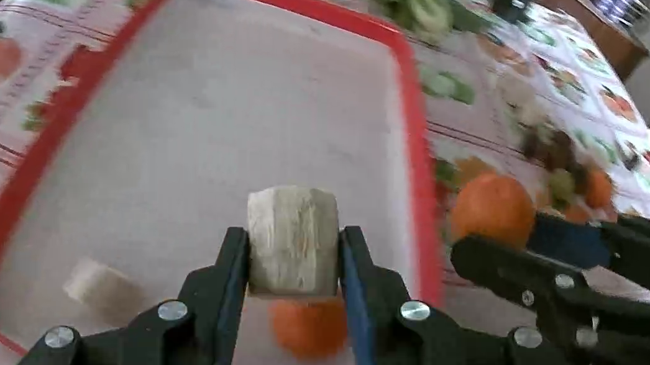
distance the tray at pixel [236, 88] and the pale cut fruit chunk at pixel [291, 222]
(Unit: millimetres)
156 mm
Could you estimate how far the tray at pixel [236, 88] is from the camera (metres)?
0.250 m
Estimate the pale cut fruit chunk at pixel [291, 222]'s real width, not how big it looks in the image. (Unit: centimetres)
2.6 cm
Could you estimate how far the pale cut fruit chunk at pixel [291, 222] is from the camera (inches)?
4.3 in
